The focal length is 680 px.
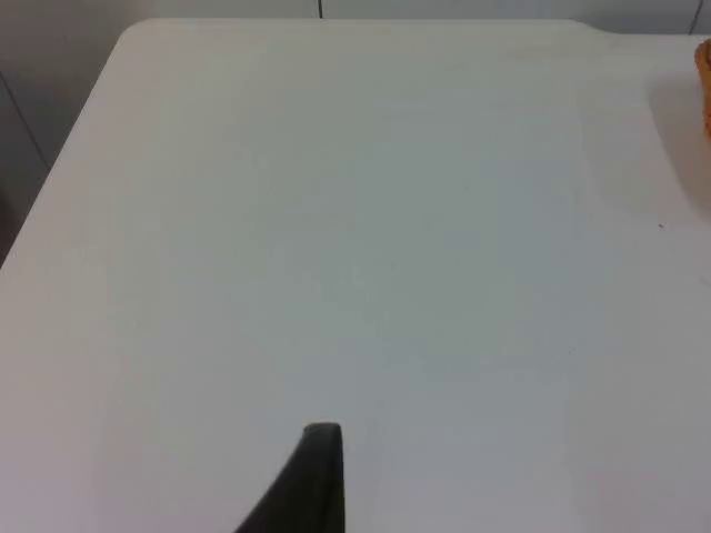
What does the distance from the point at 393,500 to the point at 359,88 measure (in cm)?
41.6

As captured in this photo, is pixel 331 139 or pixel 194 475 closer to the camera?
pixel 194 475

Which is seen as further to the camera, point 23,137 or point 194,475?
point 23,137

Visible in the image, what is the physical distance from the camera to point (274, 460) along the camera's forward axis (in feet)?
1.36

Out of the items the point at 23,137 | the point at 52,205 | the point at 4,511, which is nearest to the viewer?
the point at 4,511

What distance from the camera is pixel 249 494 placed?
402 mm

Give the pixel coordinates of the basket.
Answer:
(706, 78)

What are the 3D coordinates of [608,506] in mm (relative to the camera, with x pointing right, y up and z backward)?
(142, -131, -394)

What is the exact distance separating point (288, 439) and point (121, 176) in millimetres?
299

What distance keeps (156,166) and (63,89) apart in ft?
1.14

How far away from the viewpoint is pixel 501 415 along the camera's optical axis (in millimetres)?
433

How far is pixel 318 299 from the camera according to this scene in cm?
49.7

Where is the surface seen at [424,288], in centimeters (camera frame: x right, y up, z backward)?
(4.8, -0.7, -50.2)

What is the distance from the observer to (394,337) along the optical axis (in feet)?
1.55

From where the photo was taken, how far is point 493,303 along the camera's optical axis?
0.49m

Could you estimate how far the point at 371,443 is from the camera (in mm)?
422

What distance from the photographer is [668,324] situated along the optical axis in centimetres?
47.6

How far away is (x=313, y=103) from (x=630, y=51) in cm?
32.7
